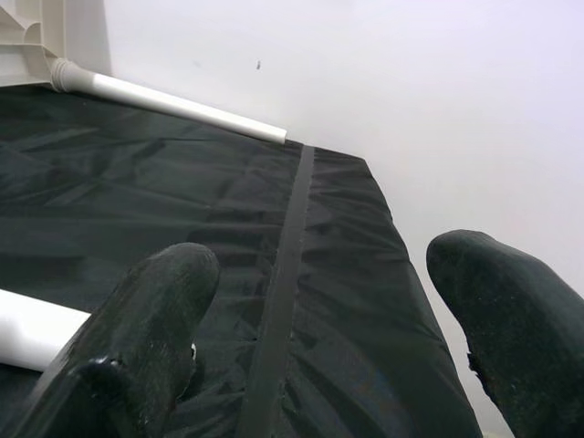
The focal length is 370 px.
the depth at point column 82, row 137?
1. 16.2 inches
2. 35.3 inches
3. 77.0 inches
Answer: 1
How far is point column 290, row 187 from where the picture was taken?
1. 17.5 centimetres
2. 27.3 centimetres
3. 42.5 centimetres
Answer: 3
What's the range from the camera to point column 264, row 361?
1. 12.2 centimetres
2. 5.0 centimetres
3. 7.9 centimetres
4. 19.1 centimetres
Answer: 4
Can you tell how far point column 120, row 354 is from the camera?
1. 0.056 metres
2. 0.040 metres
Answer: 1
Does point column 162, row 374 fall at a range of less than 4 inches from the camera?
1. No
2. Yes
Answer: 2
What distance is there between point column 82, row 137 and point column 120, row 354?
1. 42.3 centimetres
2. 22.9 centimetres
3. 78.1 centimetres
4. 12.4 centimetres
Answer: 1
